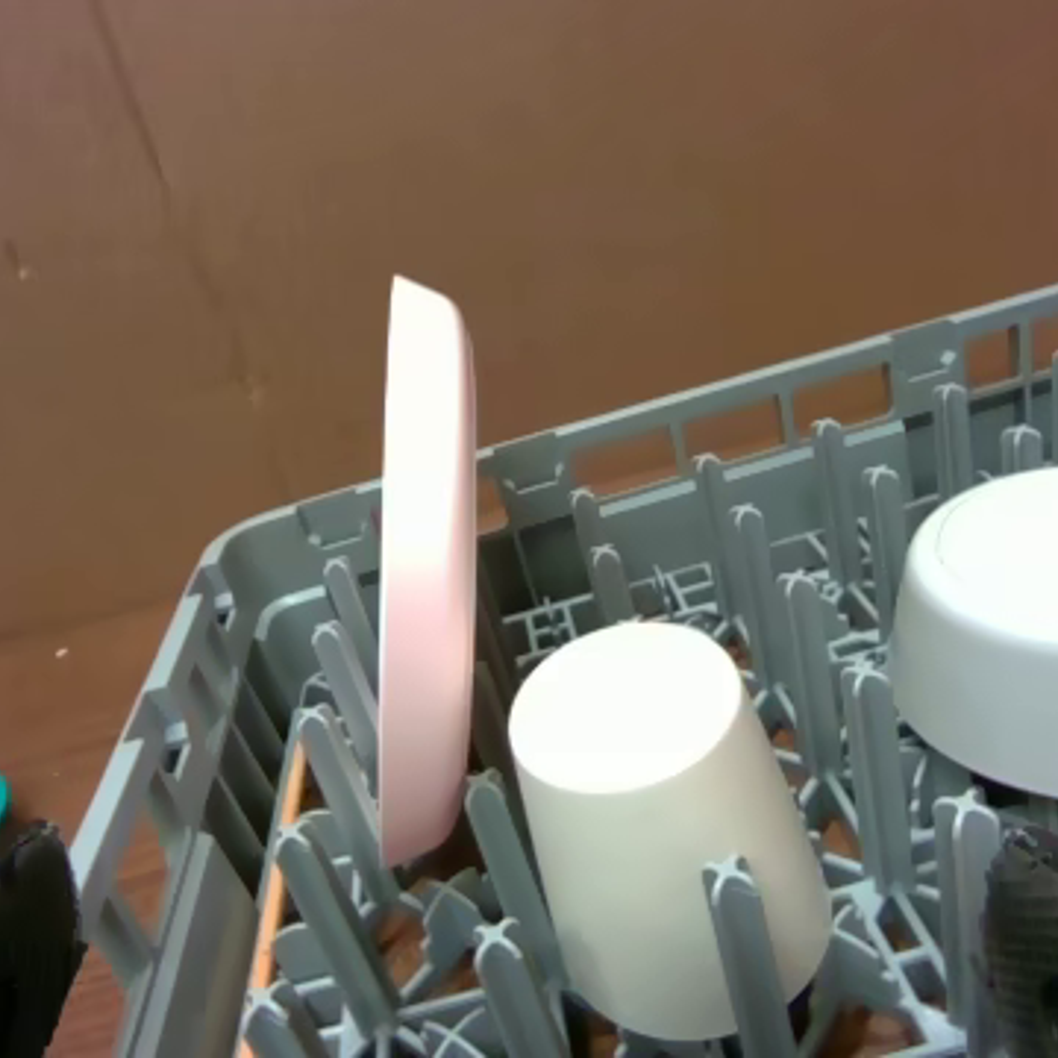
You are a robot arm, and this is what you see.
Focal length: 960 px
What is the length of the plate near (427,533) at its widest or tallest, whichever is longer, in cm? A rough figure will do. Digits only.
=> 15
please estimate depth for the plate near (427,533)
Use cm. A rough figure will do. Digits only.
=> 23
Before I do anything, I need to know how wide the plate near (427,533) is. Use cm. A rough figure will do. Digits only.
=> 2
